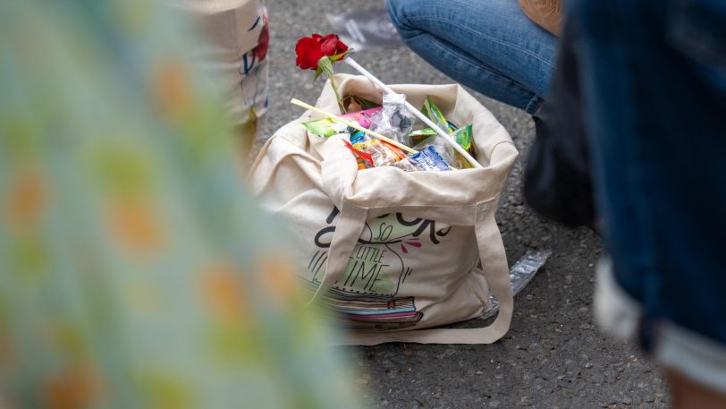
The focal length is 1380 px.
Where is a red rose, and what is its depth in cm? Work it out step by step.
Location: (317, 49)
Opposite edges: (298, 56), (342, 42)
Size in pixels = √((342 - 298)² + (56 - 42)²) = 46 px
Real size ≈ 6.3 cm
Distance from the camera = focal length × real size / size in pixels = 1380 × 6.3 / 46 = 189.0 cm
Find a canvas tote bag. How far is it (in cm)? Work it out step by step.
Location: (395, 225)
Opposite edges: (277, 132), (508, 319)
Size in pixels = √((508 - 277)² + (319 - 132)²) = 297 px
Real size ≈ 37.9 cm
Distance from the camera = focal length × real size / size in pixels = 1380 × 37.9 / 297 = 176.1 cm
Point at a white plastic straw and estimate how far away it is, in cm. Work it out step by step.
Location: (416, 113)
Opposite edges: (346, 57), (482, 166)
Size in pixels = √((482 - 346)² + (166 - 57)²) = 174 px
Real size ≈ 22.9 cm
Distance from the camera = focal length × real size / size in pixels = 1380 × 22.9 / 174 = 181.6 cm
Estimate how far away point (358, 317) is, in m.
1.80
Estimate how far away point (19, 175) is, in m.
0.94
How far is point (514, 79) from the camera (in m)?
1.98
